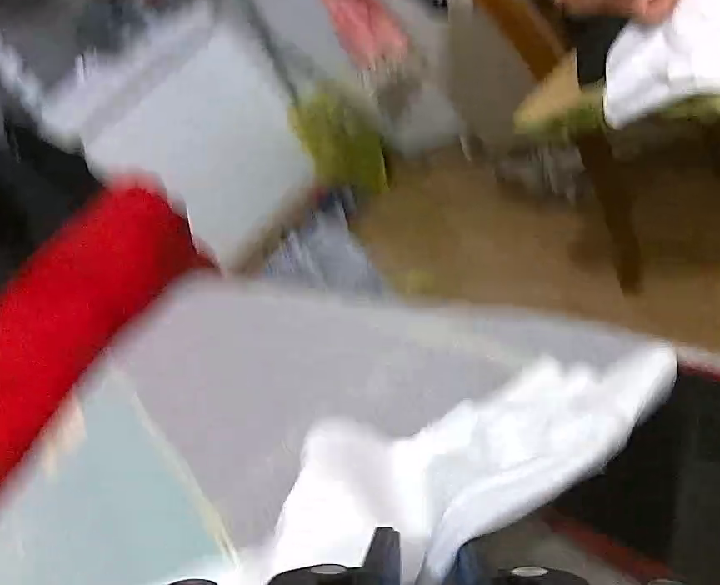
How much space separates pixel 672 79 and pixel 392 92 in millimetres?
1530

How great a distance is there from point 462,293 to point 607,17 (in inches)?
31.65

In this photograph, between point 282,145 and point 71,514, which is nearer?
point 71,514

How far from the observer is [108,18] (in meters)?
2.115

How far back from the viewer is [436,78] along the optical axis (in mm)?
1655

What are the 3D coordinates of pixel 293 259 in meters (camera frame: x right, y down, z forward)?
(-0.126, -0.064, 1.185)

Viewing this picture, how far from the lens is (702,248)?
38.36 inches

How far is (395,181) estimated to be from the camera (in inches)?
87.77

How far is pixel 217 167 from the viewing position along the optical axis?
2.515 metres

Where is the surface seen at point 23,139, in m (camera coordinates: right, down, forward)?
(-1.107, -0.542, 1.800)

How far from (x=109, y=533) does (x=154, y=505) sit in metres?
0.050

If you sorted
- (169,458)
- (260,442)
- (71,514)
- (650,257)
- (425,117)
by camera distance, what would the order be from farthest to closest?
(425,117) > (650,257) > (71,514) > (169,458) > (260,442)

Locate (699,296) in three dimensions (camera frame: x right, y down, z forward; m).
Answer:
(0.541, -0.011, 0.895)

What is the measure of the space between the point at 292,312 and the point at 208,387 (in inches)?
3.51

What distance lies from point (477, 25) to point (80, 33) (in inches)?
62.51

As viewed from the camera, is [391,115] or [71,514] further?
[391,115]

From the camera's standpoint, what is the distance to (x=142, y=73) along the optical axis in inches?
92.17

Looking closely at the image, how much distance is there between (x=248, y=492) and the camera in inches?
11.52

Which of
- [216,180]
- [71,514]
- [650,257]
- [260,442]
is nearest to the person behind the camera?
[260,442]

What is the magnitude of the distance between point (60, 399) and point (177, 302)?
19.1 centimetres

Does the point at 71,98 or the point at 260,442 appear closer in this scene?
the point at 260,442

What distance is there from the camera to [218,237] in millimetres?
2545

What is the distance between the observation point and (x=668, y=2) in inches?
20.93
